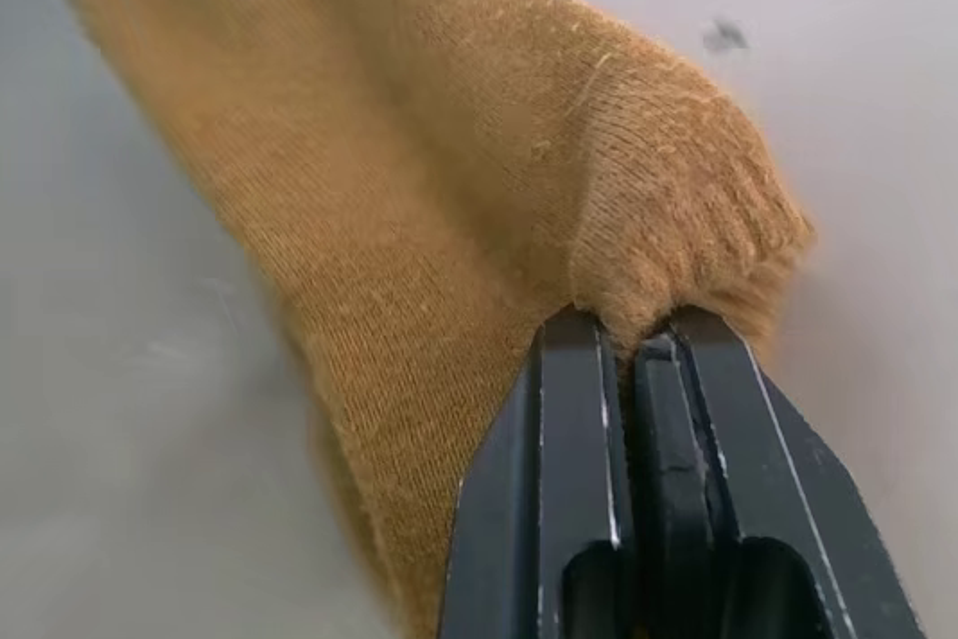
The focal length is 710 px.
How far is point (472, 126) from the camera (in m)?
0.115
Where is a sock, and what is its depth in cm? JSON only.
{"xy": [445, 155], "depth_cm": 11.8}
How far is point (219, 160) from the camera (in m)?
0.126
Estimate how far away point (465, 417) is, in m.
0.096
